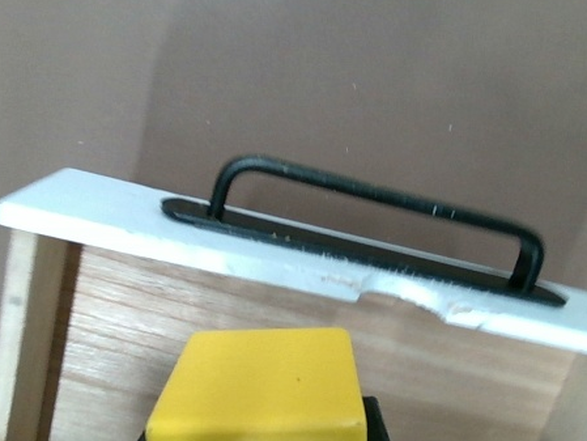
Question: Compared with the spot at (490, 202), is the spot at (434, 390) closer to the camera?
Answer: Yes.

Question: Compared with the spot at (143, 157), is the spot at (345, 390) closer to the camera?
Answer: Yes.

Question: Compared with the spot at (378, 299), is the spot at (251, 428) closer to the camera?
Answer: Yes.

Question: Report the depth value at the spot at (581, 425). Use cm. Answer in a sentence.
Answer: Its depth is about 26.8cm.

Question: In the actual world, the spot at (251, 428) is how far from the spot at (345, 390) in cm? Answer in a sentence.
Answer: I'd say 2.6cm.

